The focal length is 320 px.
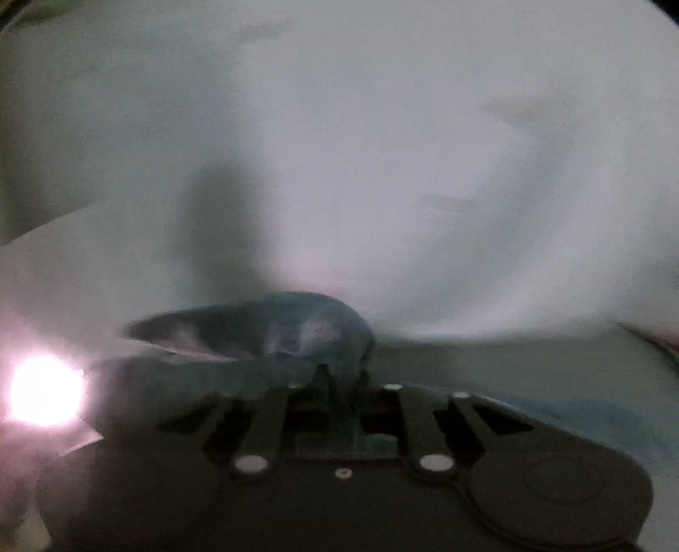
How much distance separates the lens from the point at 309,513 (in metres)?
0.043

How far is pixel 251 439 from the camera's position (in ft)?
0.208

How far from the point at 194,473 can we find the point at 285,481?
1.8cm

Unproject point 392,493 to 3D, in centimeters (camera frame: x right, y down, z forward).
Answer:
(0.8, 3.6, 4.8)

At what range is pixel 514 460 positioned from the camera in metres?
0.051

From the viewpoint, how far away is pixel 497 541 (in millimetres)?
35

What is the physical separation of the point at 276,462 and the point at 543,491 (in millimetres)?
53

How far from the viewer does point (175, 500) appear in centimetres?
4.1

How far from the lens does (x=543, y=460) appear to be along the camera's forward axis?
5.0 centimetres

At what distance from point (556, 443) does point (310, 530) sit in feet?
0.185

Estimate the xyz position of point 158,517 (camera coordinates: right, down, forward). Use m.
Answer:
(-0.031, 0.037, 0.035)

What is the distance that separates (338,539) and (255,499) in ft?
0.054

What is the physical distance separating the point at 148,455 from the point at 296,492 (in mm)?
33

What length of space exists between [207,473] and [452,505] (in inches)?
1.80

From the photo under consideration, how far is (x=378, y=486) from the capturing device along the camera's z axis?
50 millimetres

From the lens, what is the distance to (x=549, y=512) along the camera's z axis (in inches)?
1.42

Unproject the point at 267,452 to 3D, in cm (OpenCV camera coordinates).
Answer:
(-1.7, 3.3, 5.9)

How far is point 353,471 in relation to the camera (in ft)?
0.178
